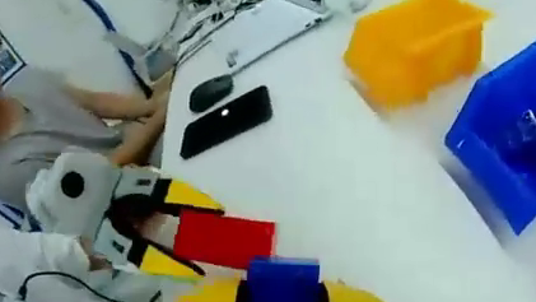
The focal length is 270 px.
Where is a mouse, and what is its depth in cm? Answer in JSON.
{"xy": [209, 91], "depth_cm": 48.2}
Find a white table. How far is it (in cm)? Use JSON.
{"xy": [377, 179], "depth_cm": 25.6}
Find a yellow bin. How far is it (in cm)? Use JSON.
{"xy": [416, 46], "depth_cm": 23.6}
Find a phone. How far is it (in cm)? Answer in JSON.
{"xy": [227, 120], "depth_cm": 41.8}
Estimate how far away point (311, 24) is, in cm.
50.5
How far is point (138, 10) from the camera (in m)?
3.772
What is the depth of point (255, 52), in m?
0.532
